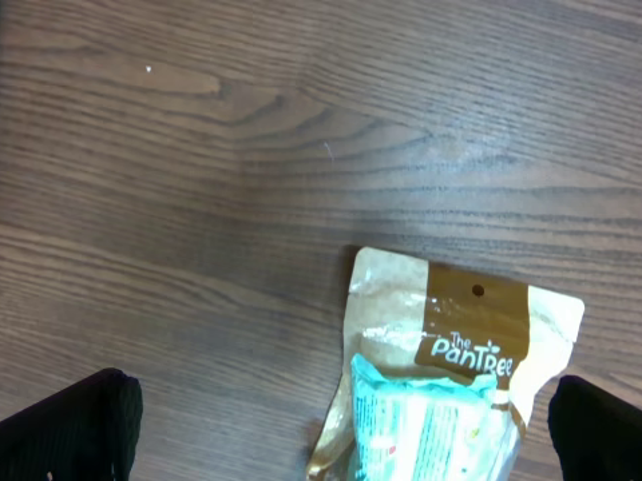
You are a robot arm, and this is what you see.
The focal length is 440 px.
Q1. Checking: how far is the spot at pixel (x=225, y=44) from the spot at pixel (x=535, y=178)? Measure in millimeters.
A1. 205 millimeters

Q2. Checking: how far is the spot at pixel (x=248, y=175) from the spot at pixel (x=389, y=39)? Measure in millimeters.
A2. 118 millimeters

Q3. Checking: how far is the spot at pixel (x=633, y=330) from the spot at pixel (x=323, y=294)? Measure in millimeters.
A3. 203 millimeters

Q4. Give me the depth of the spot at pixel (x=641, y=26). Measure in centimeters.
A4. 24.5 centimeters

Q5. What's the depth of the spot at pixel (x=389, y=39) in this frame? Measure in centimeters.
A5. 25.6 centimeters

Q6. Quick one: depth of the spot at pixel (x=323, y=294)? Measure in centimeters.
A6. 28.0 centimeters

